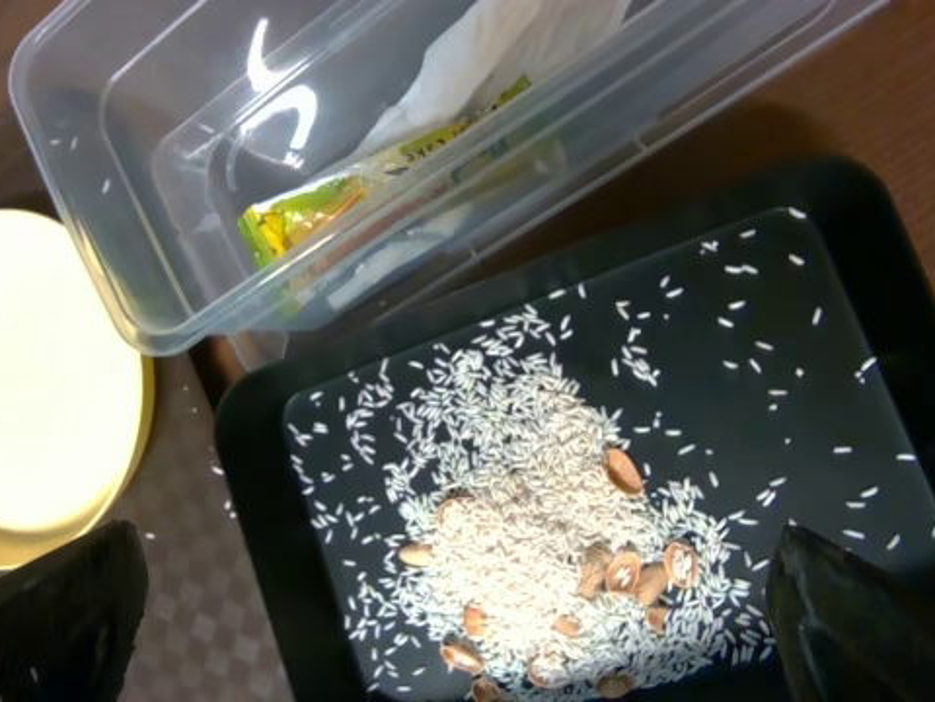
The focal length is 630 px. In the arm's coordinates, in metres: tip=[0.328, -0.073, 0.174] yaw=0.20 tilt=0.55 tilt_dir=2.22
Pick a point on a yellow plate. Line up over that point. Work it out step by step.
Yellow plate: at (6, 379)
Where the gripper would land: (558, 455)
Offset right in the picture ≈ -0.299 m
Offset up in the picture ≈ 0.031 m
Picture right, in the arm's axes = (cos(yaw), sin(yaw)) = (cos(0.20), sin(0.20)) = (0.980, 0.199)
Picture up, in the arm's axes = (-sin(yaw), cos(yaw)) = (-0.199, 0.980)
Move = offset right · picture right + offset up · picture up = -0.299 · (0.980, 0.199) + 0.031 · (-0.199, 0.980) = (-0.299, -0.029) m
New position = tip + move = (0.328, -0.073) + (-0.299, -0.029) = (0.029, -0.102) m
Distance to move = √((-0.299)² + (-0.029)²) = 0.300 m
Lined up before the move (within 0.02 m)? 0.300 ≥ 0.02, so no
